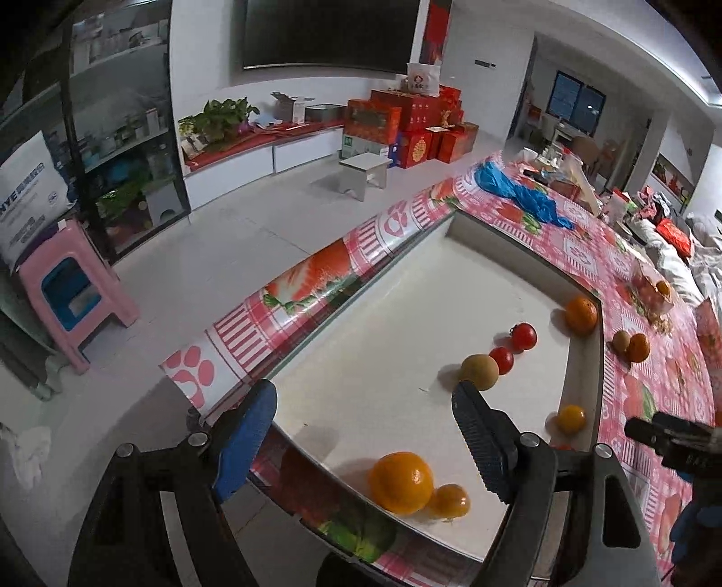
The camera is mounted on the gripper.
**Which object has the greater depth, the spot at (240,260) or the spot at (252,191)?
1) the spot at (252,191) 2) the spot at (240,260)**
1)

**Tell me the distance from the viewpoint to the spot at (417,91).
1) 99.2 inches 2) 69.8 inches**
2)

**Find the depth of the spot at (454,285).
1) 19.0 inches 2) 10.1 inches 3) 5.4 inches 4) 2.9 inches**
2)

